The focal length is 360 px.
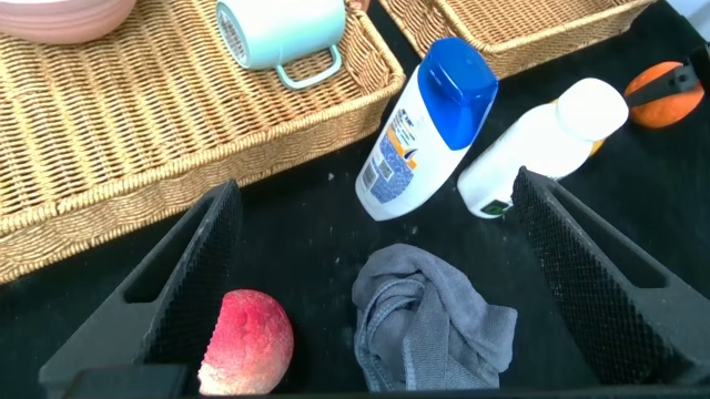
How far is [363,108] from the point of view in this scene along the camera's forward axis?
29.5cm

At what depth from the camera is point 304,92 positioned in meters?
0.36

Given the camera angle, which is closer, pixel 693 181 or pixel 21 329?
pixel 21 329

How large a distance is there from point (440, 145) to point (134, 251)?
0.763ft

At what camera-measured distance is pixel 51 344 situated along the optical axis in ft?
0.76

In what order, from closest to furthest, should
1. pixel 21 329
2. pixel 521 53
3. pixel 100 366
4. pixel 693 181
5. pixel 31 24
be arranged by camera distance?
pixel 100 366
pixel 21 329
pixel 31 24
pixel 521 53
pixel 693 181

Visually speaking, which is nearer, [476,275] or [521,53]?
[476,275]

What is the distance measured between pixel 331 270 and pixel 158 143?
17.9 cm

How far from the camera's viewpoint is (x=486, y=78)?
0.19 metres

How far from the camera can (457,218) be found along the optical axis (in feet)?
1.13

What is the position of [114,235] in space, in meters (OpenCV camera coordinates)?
(-0.174, 0.028, 0.266)

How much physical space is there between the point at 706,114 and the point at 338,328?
2.002ft

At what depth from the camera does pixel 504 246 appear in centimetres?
34.4

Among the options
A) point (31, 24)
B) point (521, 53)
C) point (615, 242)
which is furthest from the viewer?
point (521, 53)

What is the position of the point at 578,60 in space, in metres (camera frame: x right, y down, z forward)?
(0.322, -0.193, 0.496)

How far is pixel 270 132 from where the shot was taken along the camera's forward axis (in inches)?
10.14

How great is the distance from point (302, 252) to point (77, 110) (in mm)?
219

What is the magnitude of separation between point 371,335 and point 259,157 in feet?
0.51

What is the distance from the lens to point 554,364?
30.5 centimetres

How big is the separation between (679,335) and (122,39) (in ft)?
1.36

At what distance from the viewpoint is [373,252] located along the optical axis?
31.0cm

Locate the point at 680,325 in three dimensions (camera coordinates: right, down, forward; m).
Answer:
(0.062, 0.024, 0.066)

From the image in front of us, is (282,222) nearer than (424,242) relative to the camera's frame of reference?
Yes
